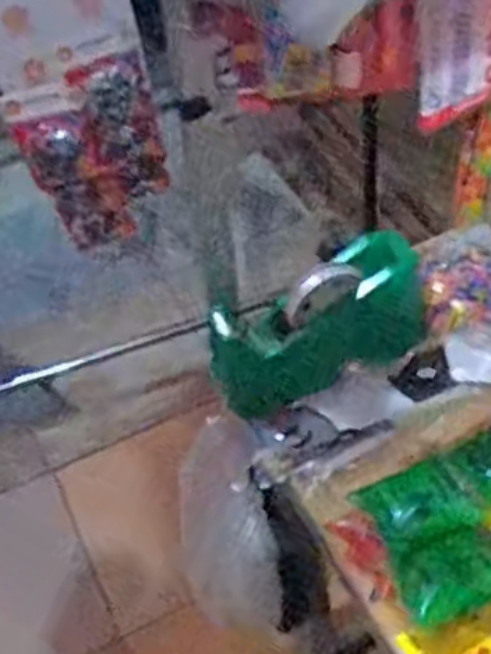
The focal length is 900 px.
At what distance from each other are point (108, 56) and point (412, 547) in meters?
0.954

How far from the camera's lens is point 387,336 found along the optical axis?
0.826 meters

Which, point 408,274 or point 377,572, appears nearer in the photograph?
point 377,572

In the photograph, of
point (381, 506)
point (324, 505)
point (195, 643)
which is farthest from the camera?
point (195, 643)

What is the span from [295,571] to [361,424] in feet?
1.021

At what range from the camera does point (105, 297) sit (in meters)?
2.209

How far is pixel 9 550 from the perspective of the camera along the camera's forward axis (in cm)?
184.2

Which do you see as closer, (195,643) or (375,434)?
(375,434)

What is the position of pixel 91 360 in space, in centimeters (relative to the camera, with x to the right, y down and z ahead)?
(-31.2, 7.0, 185.3)

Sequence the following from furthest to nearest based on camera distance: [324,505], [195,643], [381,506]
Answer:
[195,643] > [324,505] > [381,506]

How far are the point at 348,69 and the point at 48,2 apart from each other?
874mm

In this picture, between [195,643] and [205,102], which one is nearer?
[205,102]

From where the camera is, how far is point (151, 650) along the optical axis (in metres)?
1.475

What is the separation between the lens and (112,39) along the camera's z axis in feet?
4.451

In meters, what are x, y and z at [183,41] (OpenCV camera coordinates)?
(-0.043, -0.202, 0.658)

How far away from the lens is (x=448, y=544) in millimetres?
660

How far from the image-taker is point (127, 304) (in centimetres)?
225.6

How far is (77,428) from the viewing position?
6.111 feet

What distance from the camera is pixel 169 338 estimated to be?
1.879 m

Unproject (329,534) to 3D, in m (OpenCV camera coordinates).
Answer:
(0.070, 0.174, 0.736)

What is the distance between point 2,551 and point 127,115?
36.77 inches

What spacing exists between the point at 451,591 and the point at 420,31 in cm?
38.4

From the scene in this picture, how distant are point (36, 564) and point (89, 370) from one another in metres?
0.418
